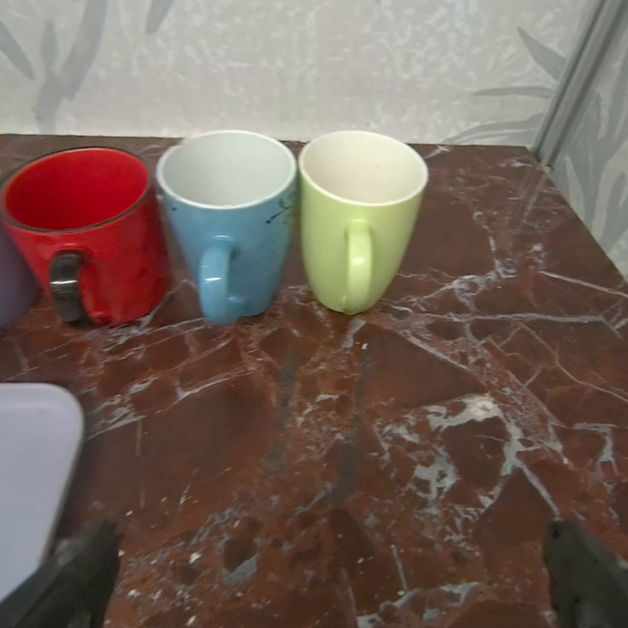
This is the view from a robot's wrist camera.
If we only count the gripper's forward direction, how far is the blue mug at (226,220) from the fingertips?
Approximately 17 centimetres.

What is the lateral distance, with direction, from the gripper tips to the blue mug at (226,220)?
Left: 5 centimetres.

